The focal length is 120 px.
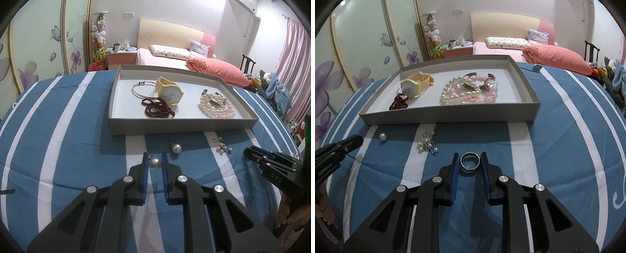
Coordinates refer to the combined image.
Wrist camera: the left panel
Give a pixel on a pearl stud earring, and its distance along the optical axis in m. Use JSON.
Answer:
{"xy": [155, 163], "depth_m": 0.111}

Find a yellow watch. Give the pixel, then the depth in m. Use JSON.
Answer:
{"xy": [170, 93], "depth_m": 0.211}

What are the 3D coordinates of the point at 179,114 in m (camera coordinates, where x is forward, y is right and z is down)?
(0.215, 0.045, -0.023)

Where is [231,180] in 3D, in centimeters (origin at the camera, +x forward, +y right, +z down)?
(13.5, 11.2, 7.9)

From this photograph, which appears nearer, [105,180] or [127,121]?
[105,180]

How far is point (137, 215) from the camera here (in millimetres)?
98

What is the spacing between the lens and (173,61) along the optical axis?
137.7 cm

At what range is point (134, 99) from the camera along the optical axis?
225 mm

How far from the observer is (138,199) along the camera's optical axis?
0.061m

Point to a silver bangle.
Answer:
[140,90]

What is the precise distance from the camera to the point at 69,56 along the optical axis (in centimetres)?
94.0

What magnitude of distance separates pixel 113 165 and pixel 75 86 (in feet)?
0.770

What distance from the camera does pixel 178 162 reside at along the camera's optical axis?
149mm

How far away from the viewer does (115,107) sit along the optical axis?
19.8cm

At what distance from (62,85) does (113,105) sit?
21.1cm

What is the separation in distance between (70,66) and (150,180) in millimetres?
1580

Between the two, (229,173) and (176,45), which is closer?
(229,173)

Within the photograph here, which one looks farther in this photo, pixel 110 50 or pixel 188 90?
pixel 110 50

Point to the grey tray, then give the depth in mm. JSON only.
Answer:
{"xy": [175, 126], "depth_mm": 167}

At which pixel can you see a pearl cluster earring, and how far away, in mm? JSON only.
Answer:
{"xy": [223, 149], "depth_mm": 171}

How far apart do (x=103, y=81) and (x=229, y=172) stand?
327 mm

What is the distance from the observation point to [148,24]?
1380 millimetres
